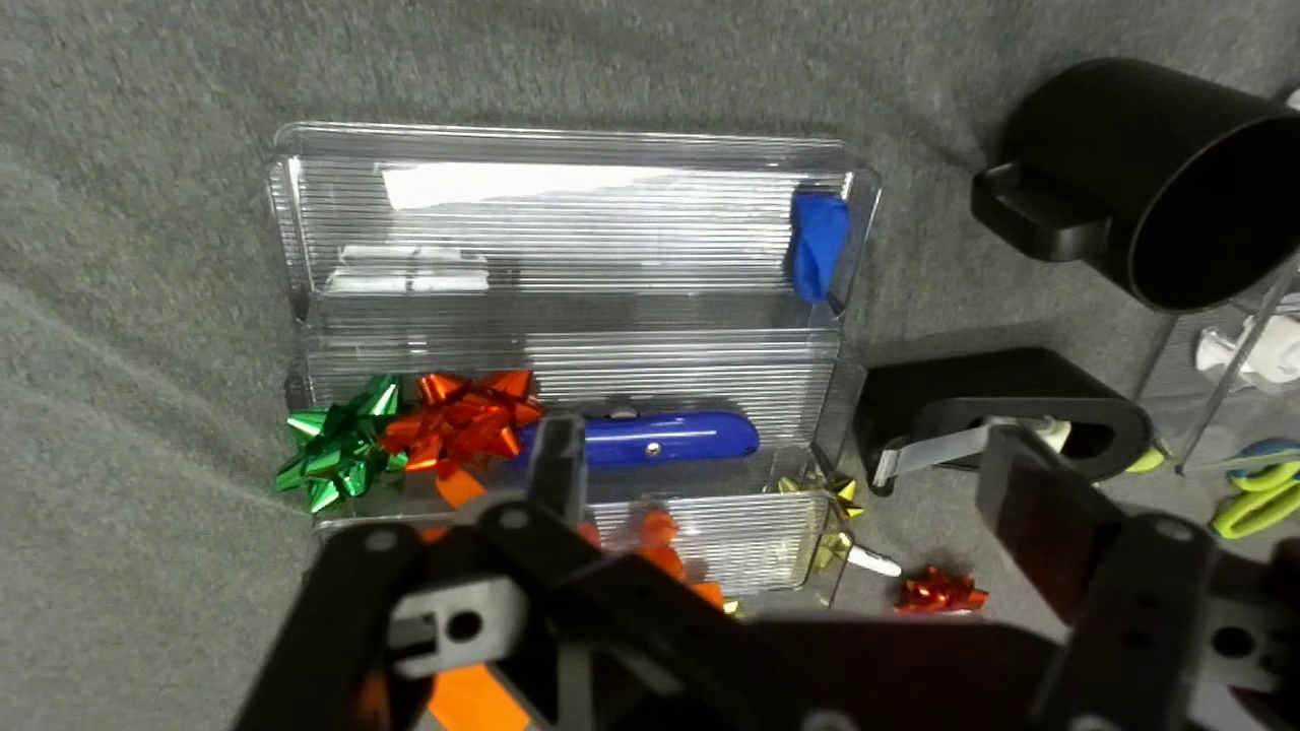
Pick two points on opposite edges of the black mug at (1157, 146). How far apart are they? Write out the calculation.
True size: about 9.3 cm
Edge pixels: (1115, 283), (1180, 72)
Size in the image = sqrt((1180 - 1115)^2 + (283 - 72)^2) = 221 px
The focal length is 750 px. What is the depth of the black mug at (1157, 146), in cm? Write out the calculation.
Distance = focal length * true size / size in the image = 750 * 9.3 / 221 = 31.6 cm
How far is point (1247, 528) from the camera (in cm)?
58.3
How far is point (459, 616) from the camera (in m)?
0.112
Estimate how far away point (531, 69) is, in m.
0.307
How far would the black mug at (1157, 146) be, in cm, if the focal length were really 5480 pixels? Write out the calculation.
Distance = focal length * true size / size in the image = 5480 * 9.3 / 221 = 230.6 cm
